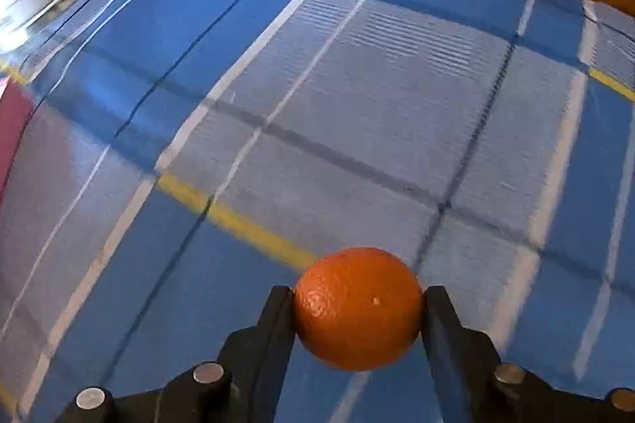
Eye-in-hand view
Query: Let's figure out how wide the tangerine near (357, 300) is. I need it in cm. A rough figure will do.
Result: 4 cm.
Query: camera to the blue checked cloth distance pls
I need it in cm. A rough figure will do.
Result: 19 cm.
